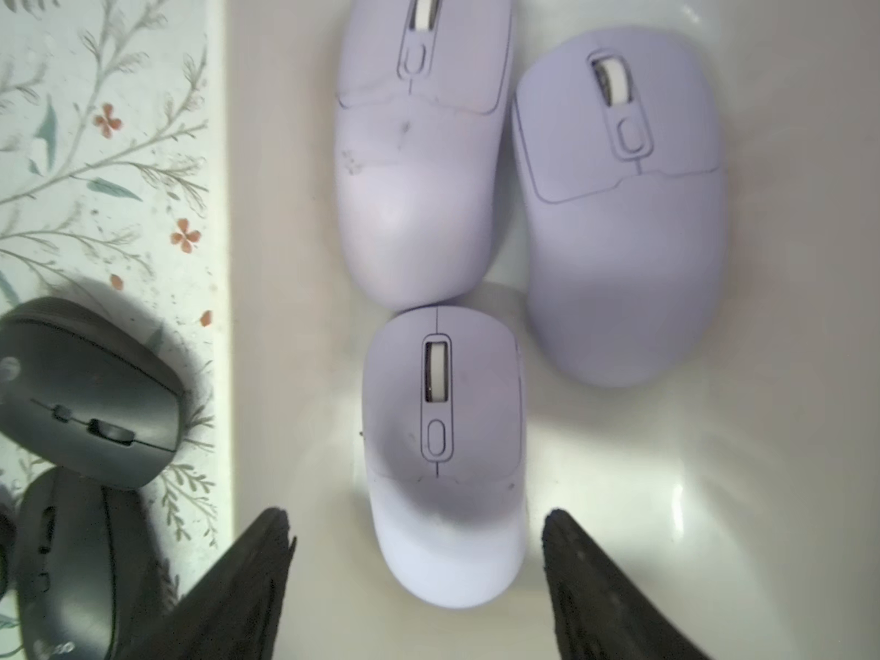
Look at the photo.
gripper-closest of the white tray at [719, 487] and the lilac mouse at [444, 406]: The lilac mouse.
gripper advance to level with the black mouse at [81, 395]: 6.1 cm.
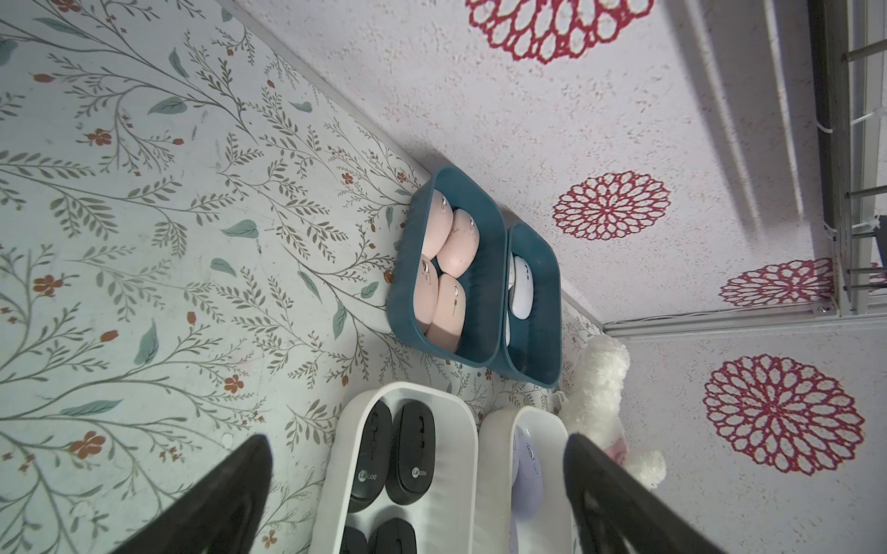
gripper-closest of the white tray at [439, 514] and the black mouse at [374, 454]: The black mouse.
